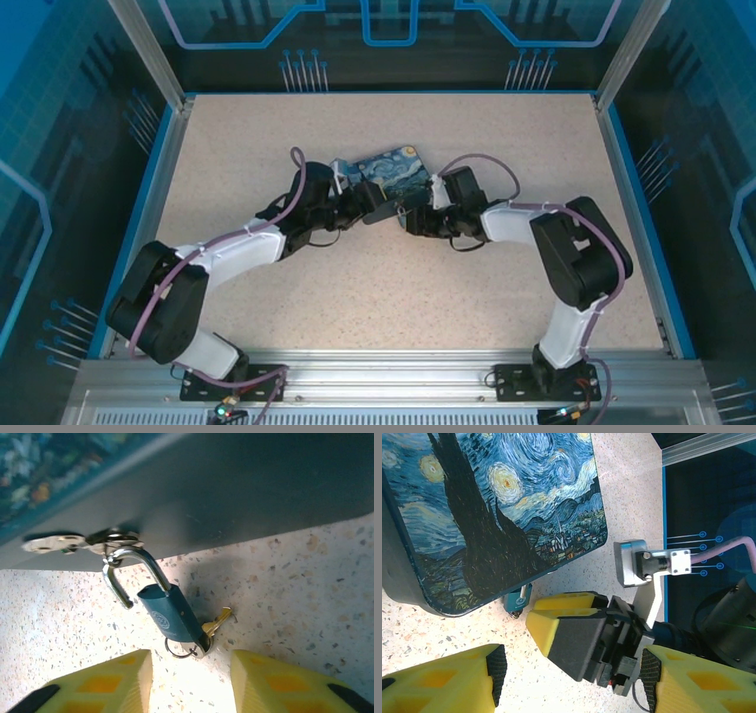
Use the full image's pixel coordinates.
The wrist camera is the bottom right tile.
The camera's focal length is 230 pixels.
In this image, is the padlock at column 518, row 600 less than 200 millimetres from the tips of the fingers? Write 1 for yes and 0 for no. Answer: 1
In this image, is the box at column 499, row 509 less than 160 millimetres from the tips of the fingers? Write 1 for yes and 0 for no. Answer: 1
